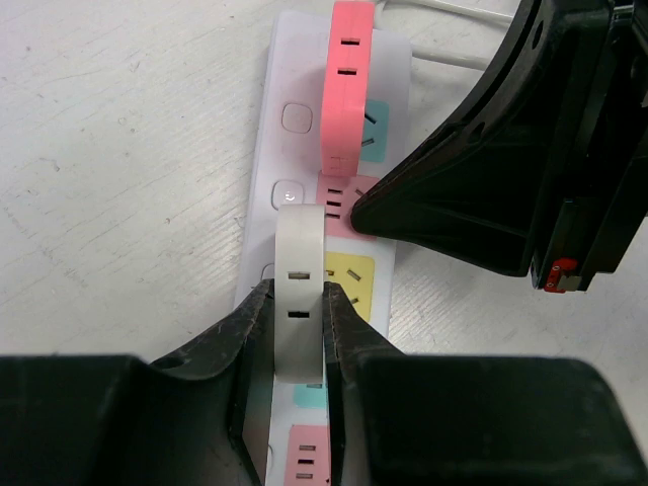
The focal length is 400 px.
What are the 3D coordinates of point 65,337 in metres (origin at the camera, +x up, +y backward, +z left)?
(-0.047, -0.202, 0.129)

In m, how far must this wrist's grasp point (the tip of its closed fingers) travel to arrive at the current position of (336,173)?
0.068

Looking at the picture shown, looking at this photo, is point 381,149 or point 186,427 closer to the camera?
point 186,427

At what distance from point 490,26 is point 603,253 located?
20.2 centimetres

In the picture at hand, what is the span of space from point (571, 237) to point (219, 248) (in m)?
0.165

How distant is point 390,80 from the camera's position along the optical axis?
0.720ft

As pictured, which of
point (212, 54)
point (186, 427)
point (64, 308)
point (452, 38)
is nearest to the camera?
point (186, 427)

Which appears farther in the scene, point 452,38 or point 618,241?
point 452,38

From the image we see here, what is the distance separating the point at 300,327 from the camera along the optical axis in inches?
5.13

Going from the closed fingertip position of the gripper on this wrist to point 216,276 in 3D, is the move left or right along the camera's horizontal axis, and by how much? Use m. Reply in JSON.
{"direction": "left", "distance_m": 0.050}

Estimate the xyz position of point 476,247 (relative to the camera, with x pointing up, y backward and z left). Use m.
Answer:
(0.000, -0.174, -0.070)

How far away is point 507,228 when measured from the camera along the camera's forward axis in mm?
154

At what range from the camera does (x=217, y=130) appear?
0.226 metres

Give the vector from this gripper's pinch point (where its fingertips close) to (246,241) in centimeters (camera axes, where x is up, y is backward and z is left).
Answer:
(1.9, -5.9, 3.1)

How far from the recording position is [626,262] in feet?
0.868

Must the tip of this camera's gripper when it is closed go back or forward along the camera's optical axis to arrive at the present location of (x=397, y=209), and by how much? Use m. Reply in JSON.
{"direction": "forward", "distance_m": 0.030}

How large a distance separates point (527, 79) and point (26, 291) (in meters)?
0.237

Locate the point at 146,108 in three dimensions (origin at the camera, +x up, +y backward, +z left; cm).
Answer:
(7.7, -22.1, 9.5)

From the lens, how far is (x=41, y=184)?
0.680 feet

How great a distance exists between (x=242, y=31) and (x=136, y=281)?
0.157 meters

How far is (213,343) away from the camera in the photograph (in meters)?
0.087

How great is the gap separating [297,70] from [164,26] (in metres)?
0.084

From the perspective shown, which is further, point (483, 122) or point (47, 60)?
point (47, 60)

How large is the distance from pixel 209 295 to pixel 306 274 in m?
0.101

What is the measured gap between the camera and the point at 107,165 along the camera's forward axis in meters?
0.214

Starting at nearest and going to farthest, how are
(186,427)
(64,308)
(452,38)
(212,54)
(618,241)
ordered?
(186,427), (618,241), (64,308), (212,54), (452,38)

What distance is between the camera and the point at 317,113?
21.4 cm
